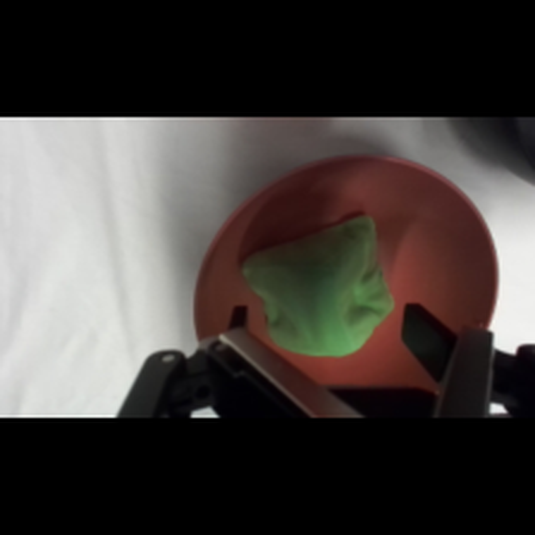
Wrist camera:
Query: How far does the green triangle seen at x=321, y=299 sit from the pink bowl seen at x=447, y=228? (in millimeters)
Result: approx. 85mm
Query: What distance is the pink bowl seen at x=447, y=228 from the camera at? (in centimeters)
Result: approx. 17.0cm
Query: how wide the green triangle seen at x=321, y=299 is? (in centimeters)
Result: approx. 8.9cm
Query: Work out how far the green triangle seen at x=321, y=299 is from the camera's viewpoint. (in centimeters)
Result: approx. 18.0cm
